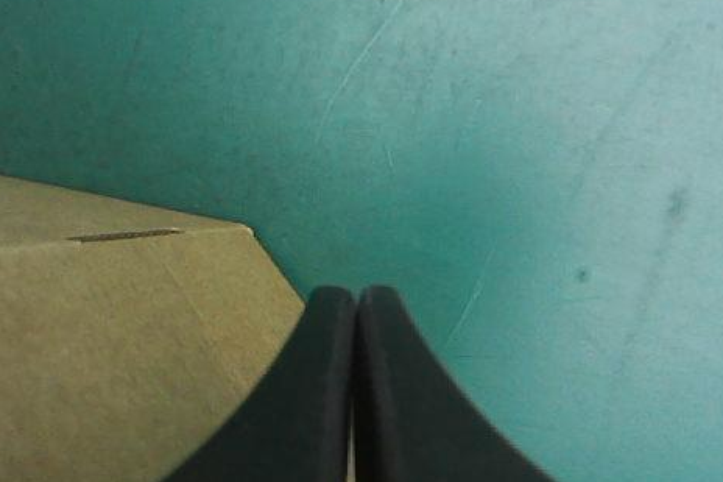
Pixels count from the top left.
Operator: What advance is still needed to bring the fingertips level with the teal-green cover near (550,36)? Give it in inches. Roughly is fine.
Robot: 6
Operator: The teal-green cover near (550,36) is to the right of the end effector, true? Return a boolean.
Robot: True
